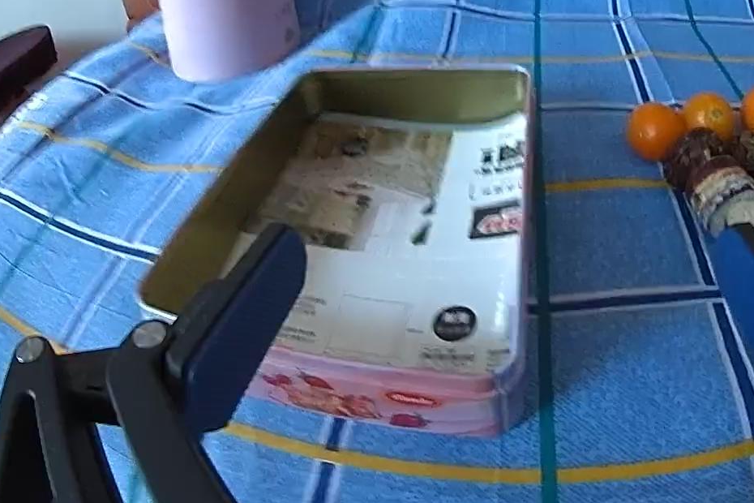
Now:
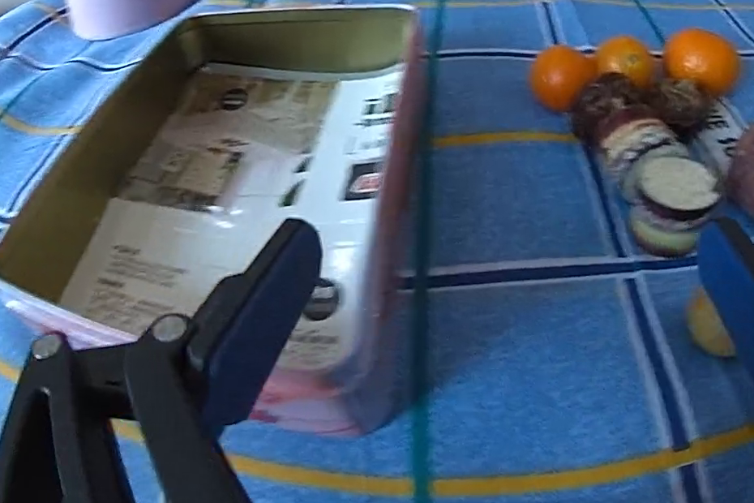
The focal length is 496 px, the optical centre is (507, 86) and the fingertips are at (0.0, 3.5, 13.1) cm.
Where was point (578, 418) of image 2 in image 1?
[676, 416]
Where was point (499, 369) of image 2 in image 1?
[612, 378]
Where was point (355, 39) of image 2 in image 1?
[466, 94]
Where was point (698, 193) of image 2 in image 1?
out of view
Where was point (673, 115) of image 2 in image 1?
[752, 163]
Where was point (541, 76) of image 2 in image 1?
[637, 131]
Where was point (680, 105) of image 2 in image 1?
out of view
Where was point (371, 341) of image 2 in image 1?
[524, 353]
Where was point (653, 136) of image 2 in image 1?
[736, 183]
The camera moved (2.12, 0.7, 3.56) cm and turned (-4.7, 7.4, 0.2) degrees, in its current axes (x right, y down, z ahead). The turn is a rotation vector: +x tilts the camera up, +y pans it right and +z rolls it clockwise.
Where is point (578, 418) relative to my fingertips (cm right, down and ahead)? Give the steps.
In image 1: (676, 416)
Lens distortion: too large to triangulate
Estimated depth ≈ 12.7 cm
Right of the camera ≈ 2.2 cm
Down from the camera ≈ 10.2 cm
Offset = (right, down, depth) - fingertips = (2.2, 10.2, 12.7) - (0.0, 3.5, 13.1) = (2.2, 6.7, -0.4) cm
Is that point where the fingertips would close? no
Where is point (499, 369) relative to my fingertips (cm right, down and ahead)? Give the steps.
In image 1: (612, 378)
Lens distortion: too large to triangulate
Estimated depth ≈ 14.2 cm
Right of the camera ≈ -0.2 cm
Down from the camera ≈ 9.2 cm
Offset = (right, down, depth) - fingertips = (-0.2, 9.2, 14.2) - (0.0, 3.5, 13.1) = (-0.2, 5.7, 1.1) cm
Is that point where the fingertips would close? no
